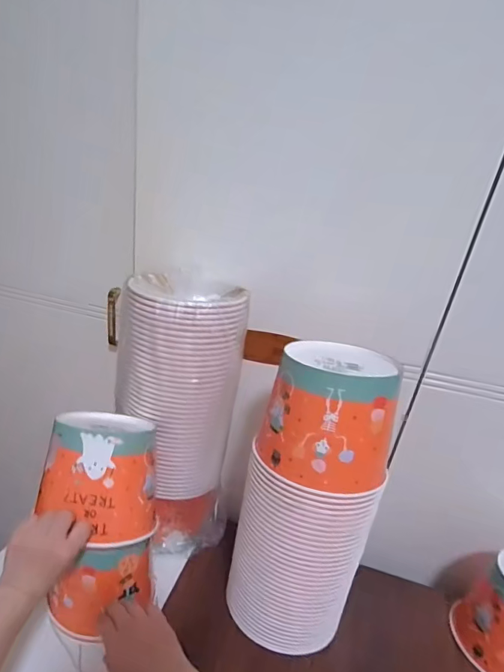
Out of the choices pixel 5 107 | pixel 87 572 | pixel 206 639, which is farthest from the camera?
pixel 5 107

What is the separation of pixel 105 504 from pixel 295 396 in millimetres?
251

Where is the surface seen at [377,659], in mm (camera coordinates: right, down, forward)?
(168, 447, 559)

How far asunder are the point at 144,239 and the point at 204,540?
51.7 cm

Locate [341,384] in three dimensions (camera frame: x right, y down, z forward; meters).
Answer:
(0.084, 0.056, 0.460)

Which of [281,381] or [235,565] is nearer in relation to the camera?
[281,381]

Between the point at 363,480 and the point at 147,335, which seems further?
the point at 147,335

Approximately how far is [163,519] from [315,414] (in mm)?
335

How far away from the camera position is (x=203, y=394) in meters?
0.583

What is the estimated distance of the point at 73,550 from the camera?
1.342 feet

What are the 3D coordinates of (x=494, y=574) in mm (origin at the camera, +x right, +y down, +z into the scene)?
(327, 338, 611)

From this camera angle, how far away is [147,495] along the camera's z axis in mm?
502

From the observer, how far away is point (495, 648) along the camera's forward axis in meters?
0.581

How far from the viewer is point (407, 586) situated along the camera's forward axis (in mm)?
705

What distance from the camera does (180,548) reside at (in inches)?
26.23

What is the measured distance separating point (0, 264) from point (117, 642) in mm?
877

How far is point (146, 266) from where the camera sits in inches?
28.54

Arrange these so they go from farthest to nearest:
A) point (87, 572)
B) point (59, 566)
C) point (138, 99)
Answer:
1. point (138, 99)
2. point (87, 572)
3. point (59, 566)

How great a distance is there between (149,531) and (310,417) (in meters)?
0.249

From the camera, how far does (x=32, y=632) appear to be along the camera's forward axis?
46.2 cm

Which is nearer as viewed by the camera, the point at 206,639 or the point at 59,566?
the point at 59,566

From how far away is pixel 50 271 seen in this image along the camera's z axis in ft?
3.397

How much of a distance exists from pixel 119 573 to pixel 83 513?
10.4cm
